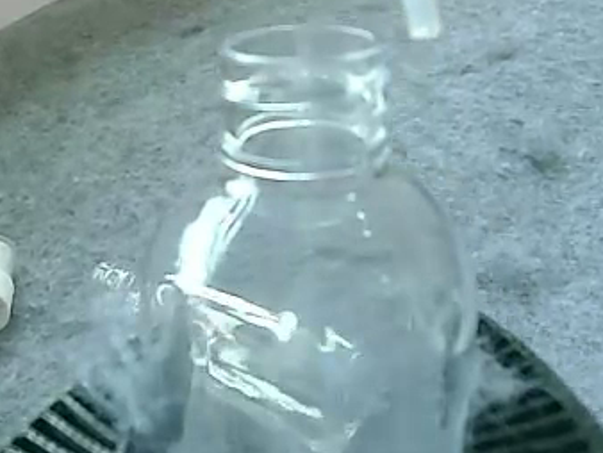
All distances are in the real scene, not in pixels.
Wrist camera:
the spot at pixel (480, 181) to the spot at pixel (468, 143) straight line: 0.032 m
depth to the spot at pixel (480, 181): 0.367 m
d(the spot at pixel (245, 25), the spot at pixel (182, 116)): 0.118 m
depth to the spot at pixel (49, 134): 0.421 m
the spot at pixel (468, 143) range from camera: 0.392 m
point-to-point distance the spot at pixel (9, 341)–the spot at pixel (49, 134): 0.156 m
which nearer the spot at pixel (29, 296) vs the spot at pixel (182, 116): The spot at pixel (29, 296)
